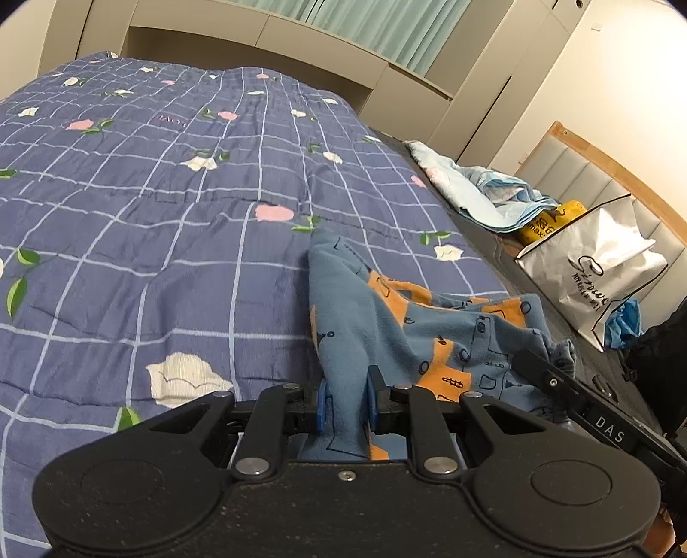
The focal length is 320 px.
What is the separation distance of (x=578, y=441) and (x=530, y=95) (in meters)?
2.431

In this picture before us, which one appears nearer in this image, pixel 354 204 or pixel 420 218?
pixel 354 204

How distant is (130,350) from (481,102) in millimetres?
2178

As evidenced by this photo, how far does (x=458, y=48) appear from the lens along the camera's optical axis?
156.2cm

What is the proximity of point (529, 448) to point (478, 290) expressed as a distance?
344 millimetres

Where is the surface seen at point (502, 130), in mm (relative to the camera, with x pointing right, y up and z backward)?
(1054, 1146, -1820)

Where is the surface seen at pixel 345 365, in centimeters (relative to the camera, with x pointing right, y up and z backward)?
(-0.2, -3.2, -14.9)

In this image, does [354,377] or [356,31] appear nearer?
[354,377]

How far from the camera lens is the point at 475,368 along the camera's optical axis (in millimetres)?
218

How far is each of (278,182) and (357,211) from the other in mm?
111

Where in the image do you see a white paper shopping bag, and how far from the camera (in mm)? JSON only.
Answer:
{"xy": [601, 266], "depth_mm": 549}

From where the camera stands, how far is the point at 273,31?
1128 mm

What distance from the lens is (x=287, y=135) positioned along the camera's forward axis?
515 millimetres

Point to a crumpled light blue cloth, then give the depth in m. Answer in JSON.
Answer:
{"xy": [485, 193], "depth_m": 1.023}

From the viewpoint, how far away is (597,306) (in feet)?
1.884

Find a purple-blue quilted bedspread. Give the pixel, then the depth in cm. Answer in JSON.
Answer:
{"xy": [172, 206], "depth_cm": 27.0}

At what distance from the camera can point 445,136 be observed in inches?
70.25

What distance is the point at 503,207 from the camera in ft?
3.205

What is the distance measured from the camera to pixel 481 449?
7.2 cm

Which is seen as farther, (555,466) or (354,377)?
(354,377)
